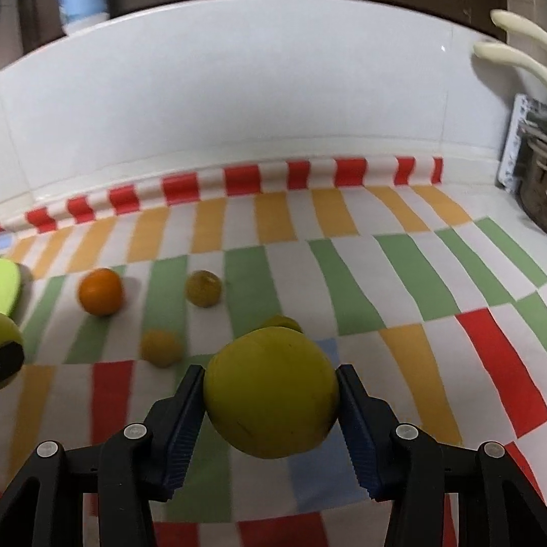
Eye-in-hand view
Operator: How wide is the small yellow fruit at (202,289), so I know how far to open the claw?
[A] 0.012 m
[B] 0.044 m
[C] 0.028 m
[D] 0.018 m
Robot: C
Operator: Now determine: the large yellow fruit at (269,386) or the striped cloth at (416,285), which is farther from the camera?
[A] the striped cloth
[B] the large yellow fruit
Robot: A
